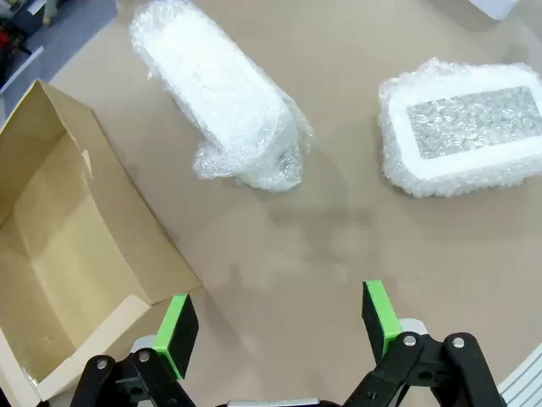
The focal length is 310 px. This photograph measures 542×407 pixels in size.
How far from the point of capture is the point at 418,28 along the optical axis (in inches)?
9.72

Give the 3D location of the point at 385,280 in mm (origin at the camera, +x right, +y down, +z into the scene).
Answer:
(90, 58, 232)

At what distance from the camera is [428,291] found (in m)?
0.23

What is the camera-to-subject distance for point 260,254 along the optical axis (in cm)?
25.1

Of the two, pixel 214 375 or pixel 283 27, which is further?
pixel 283 27

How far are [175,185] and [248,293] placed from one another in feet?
0.38

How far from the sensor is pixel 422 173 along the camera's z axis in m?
0.18

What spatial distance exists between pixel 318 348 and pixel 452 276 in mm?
127

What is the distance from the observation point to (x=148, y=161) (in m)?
0.28

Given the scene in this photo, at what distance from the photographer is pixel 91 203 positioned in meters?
0.28

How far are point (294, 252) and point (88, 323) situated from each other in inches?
9.01

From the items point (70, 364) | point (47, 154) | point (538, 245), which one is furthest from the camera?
point (47, 154)

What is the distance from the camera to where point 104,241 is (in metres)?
0.27

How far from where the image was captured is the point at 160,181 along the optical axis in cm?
27.2

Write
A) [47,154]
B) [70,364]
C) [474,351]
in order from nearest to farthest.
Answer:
[474,351] → [70,364] → [47,154]

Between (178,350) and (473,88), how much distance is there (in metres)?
0.24

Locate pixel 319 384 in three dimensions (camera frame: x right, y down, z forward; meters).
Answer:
(0.039, 0.150, 0.231)

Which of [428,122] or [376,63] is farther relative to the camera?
[376,63]

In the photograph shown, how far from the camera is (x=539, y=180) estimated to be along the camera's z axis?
0.21 metres

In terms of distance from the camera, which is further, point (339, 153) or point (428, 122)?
point (339, 153)

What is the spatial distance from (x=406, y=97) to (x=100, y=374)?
228mm

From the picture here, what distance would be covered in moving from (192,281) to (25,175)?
0.26 meters

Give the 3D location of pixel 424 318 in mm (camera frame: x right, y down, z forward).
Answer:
(126, 91, 224)
